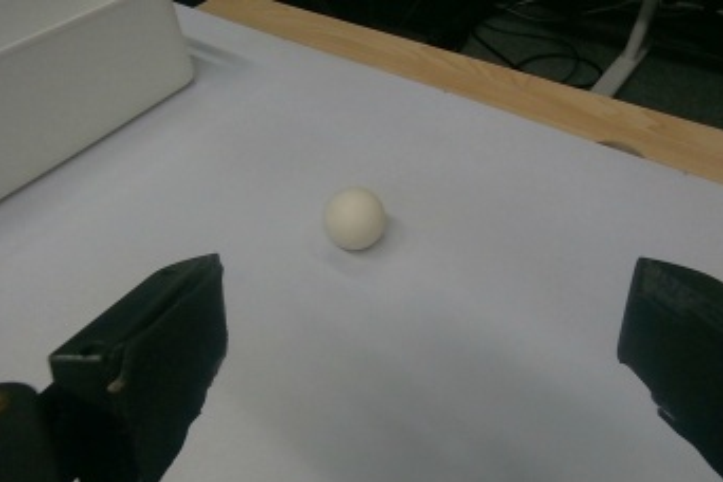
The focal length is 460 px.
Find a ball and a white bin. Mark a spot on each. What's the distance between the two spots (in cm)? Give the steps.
Ball: at (356, 218), depth ≈ 28.2 cm
White bin: at (45, 85), depth ≈ 33.5 cm
Offset across the image ≈ 25.3 cm
Depth offset = 33.5 - 28.2 = 5.3 cm
Straight-line distance = √(offset across the image² + depth offset²) = √(25.3² + 5.3²) = 25.8 cm
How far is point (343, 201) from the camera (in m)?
0.29
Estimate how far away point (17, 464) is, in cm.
4.9
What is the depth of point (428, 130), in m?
0.38
